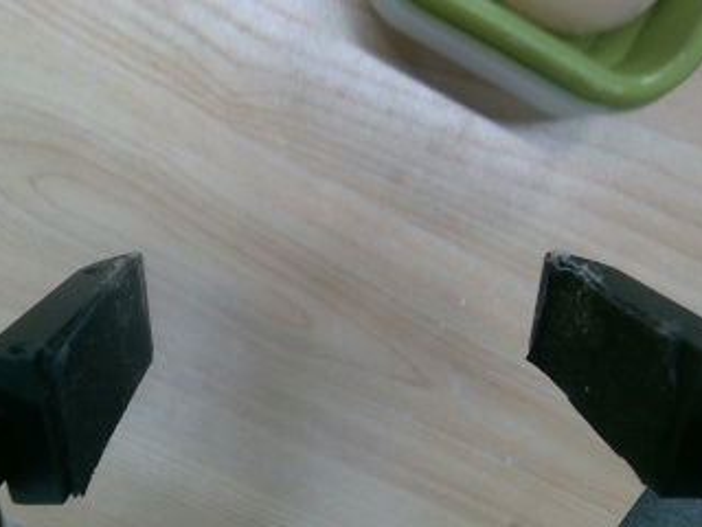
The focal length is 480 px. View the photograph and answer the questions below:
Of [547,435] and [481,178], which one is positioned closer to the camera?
[481,178]

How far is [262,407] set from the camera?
0.565 feet

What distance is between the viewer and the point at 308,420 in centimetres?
17.5

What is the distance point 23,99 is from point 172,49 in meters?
0.05

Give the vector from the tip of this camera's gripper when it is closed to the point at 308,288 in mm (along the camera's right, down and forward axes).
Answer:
(-15, 2, 52)

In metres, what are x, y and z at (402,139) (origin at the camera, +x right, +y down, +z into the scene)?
(0.017, -0.041, 0.158)

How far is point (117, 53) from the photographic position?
142mm

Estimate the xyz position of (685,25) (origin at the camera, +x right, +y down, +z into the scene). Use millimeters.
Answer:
(85, -61, 128)

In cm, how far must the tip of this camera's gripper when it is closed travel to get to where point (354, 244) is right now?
5.2

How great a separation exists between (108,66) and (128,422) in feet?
0.40

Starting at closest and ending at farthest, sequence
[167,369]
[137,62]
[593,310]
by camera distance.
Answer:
[593,310] → [137,62] → [167,369]

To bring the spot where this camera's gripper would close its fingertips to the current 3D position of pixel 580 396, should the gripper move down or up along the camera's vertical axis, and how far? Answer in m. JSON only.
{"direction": "down", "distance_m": 0.017}

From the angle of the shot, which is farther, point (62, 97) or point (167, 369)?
point (167, 369)

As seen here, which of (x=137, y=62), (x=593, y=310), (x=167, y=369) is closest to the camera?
(x=593, y=310)

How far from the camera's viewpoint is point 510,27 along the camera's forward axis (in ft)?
0.40

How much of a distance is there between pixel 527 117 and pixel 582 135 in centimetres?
2.0

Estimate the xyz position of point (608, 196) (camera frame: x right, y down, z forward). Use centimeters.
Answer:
(8.7, -2.3, 16.8)

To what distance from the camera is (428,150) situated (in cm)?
15.9

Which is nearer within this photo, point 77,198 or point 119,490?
point 77,198

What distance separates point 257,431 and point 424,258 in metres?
0.09

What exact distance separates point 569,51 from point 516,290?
0.08m

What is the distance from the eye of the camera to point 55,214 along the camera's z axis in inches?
5.96

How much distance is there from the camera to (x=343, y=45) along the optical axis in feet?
0.49

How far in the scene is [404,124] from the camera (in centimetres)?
15.6

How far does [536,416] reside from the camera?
18.2cm

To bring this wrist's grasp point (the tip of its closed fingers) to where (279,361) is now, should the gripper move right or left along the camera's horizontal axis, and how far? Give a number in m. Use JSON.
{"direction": "left", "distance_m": 0.026}

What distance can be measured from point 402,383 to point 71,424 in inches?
4.98
